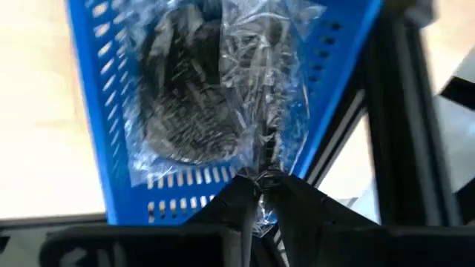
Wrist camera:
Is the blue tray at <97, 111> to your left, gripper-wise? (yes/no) Yes.
